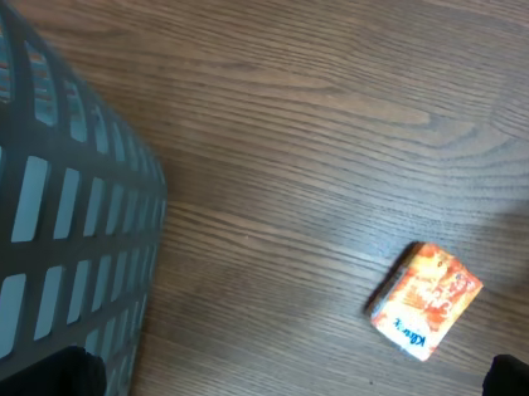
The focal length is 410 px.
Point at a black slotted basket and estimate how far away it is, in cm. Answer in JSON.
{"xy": [27, 199], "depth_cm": 12.0}
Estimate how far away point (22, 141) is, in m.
0.113
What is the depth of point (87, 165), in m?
0.159
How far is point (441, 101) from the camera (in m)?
0.330
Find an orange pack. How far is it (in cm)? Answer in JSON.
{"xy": [432, 288], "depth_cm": 30.3}
